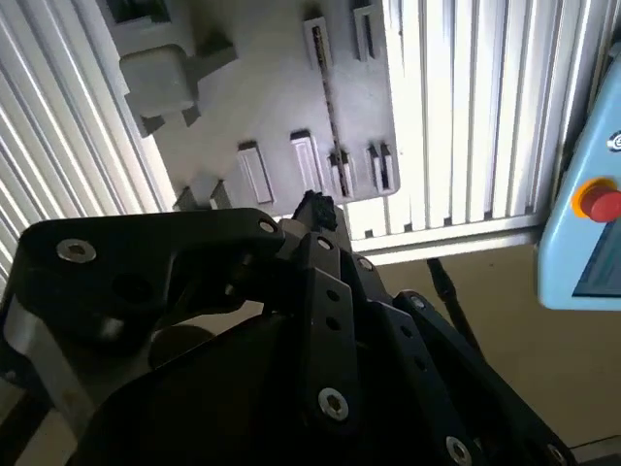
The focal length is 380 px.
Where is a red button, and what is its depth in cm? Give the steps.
Pixel: (600, 203)
Opposite edges: (600, 184), (600, 221)
Apparent size = 221 − 184 = 37 px
Actual size ≈ 3.0 cm
Depth = focal length × actual size ÷ apparent size = 380 × 3.0 ÷ 37 = 30.8 cm
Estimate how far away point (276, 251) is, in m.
0.108
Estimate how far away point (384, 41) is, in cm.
29.3
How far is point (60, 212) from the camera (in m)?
0.378
